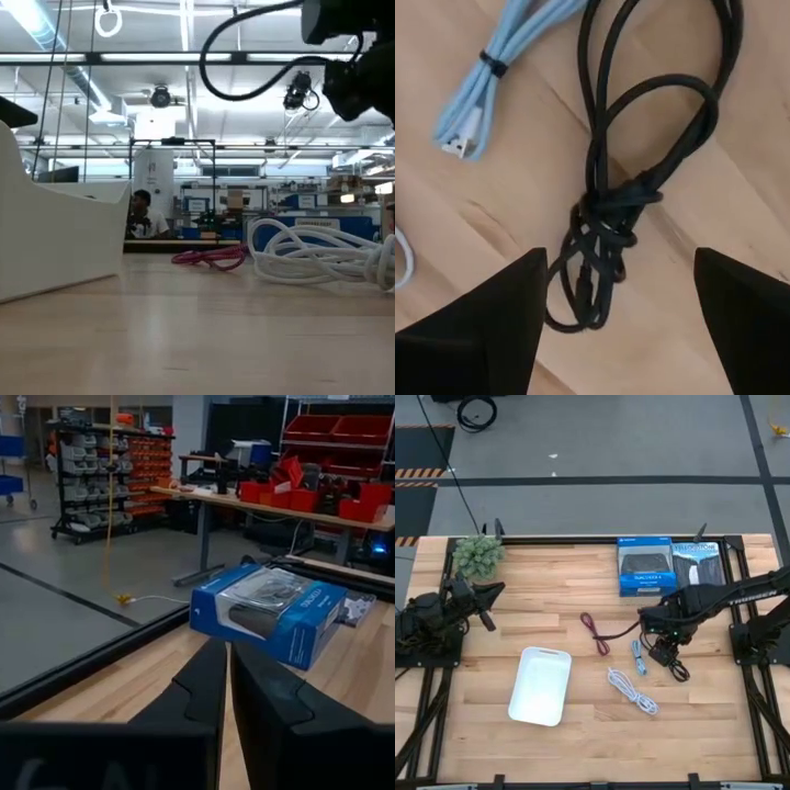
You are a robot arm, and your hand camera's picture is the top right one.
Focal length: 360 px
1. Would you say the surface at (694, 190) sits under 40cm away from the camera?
Yes.
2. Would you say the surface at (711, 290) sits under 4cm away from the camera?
No.
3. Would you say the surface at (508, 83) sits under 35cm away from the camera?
Yes.
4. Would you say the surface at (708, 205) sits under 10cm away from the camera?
No.
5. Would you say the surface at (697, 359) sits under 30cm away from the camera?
Yes.
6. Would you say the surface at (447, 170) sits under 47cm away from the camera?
Yes.
